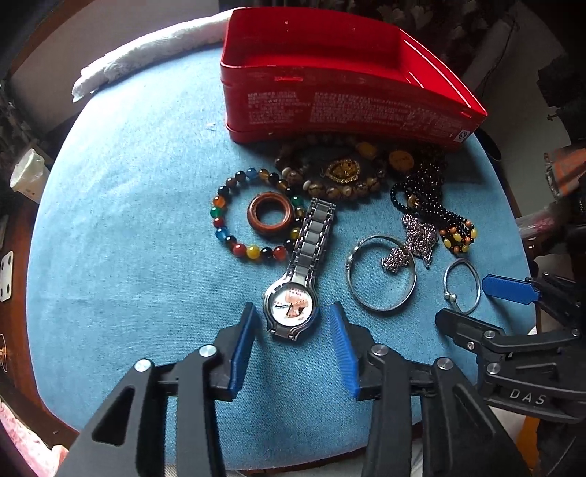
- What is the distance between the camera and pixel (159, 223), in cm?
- About 13.5cm
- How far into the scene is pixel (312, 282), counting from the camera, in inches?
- About 5.1in
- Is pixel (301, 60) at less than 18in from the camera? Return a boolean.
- True
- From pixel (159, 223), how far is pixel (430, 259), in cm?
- About 19.5cm
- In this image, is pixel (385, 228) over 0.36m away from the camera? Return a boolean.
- False
